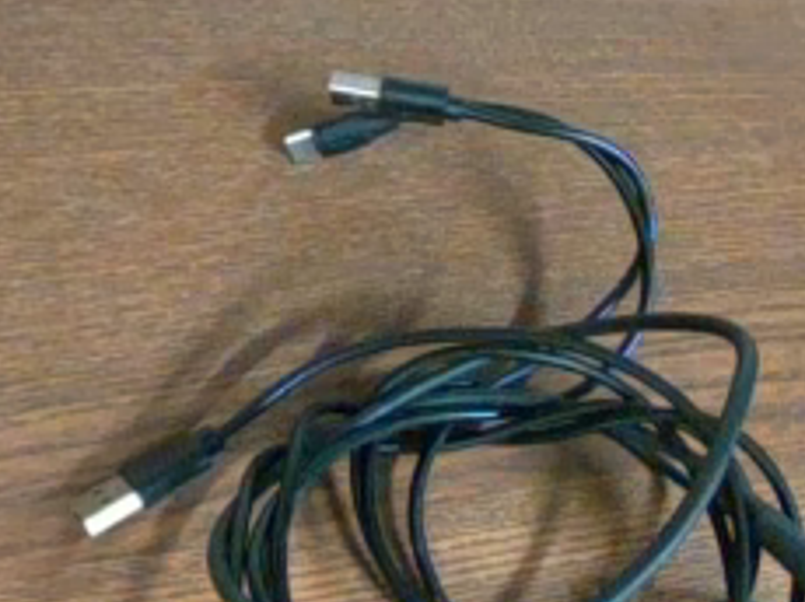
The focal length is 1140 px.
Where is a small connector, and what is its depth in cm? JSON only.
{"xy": [169, 467], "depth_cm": 24.5}
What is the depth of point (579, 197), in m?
0.318
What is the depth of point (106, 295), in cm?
26.6
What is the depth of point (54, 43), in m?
0.287
